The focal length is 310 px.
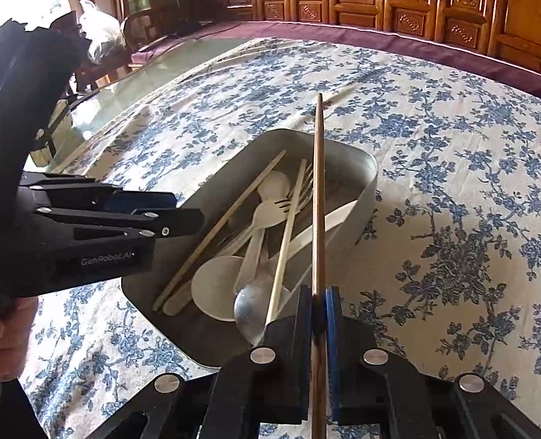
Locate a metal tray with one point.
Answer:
(367, 183)

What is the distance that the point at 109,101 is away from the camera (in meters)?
0.63

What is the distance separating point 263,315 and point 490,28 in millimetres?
1221

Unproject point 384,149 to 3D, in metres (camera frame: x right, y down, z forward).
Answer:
(0.129, -0.081, 0.329)

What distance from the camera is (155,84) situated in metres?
0.63

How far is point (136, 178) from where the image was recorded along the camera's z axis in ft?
1.24

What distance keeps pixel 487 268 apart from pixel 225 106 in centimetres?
42.6

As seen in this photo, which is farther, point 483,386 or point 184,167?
point 184,167

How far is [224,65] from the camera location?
60.4 cm

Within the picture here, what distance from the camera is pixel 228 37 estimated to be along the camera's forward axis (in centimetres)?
120.6

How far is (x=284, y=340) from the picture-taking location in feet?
0.29

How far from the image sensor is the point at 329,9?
113.0 cm

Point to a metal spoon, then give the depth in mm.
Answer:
(252,303), 210 mm

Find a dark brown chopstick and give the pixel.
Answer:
(318,194)

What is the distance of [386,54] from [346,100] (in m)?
0.24

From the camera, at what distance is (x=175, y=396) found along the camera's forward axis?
0.07m

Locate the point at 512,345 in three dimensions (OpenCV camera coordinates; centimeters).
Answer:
(17.5, 9.6, 16.1)

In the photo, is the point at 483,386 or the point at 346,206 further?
the point at 346,206

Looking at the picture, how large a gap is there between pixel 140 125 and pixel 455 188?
1.579ft

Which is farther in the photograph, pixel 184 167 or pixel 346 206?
pixel 184 167
